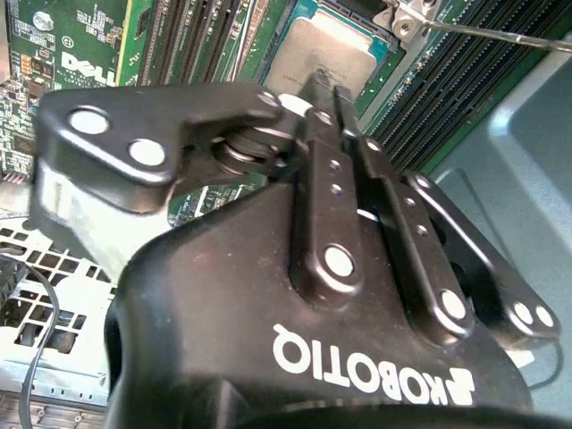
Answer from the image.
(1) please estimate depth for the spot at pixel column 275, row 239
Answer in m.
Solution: 0.068 meters
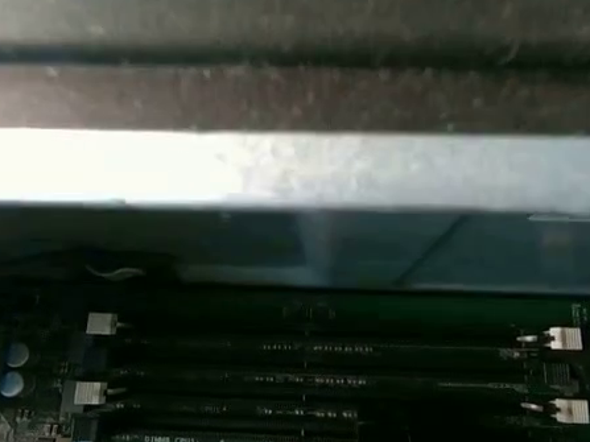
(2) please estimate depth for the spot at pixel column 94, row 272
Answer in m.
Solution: 0.170 meters
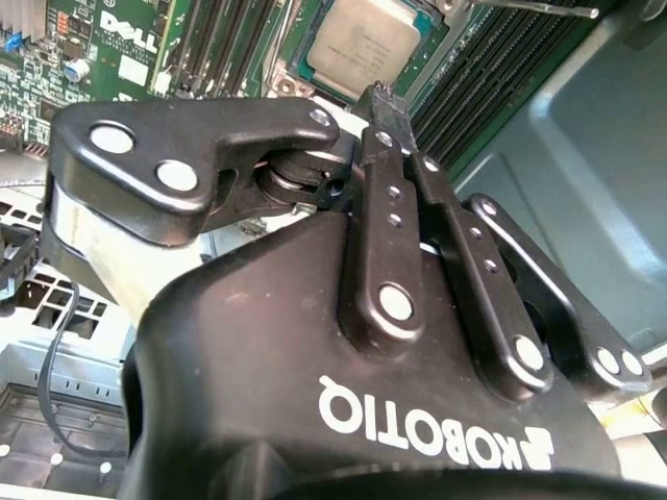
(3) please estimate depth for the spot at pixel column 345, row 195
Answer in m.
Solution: 0.103 meters
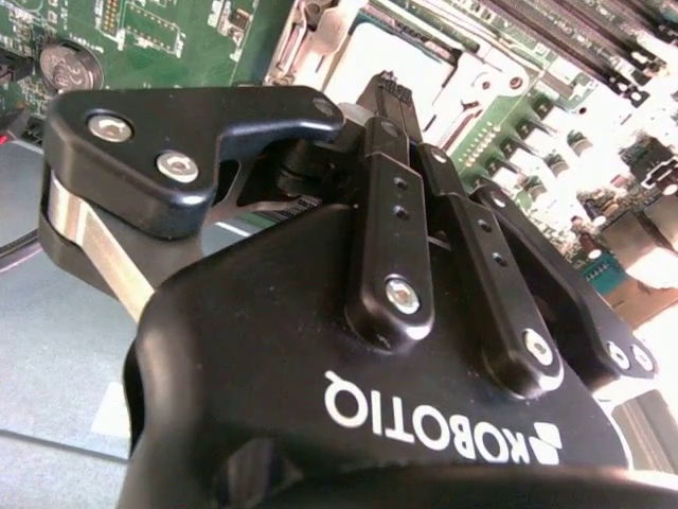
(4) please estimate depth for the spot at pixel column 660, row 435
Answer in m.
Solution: 0.175 meters
